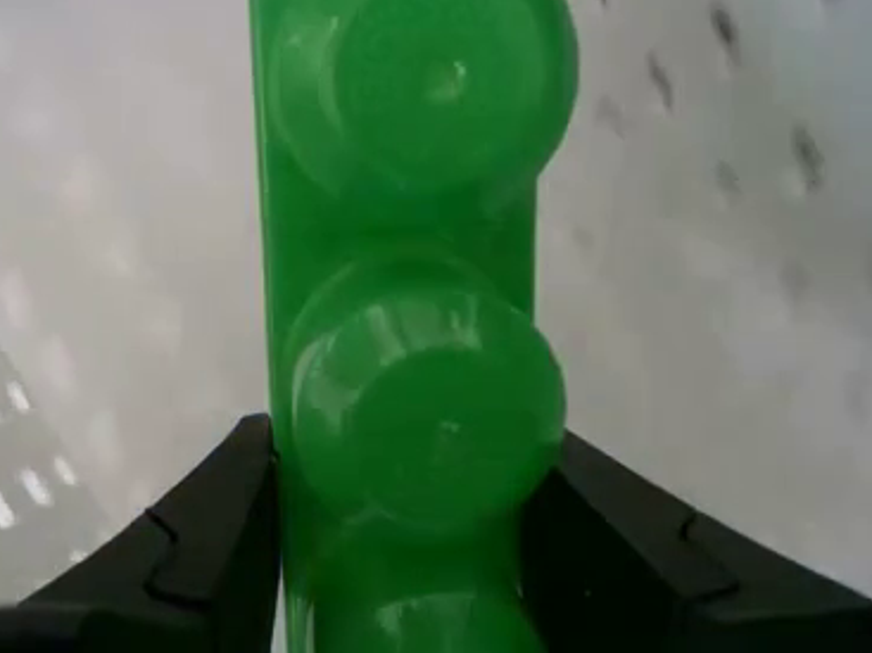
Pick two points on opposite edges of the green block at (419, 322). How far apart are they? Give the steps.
Actual span ≈ 2.9 cm
Edges: (267, 330), (533, 317)
Apparent span = √((533 − 267)² + (330 − 317)²) = 266 px
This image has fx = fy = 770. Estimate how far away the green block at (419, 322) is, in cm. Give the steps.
Distance from the camera = focal length × actual span / apparent span = 770 × 2.9 / 266 = 8.4 cm
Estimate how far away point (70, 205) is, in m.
0.189
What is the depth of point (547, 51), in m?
0.068
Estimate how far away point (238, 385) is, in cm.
18.9
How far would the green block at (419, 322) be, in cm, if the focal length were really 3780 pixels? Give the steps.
Distance from the camera = focal length × actual span / apparent span = 3780 × 2.9 / 266 = 41.2 cm
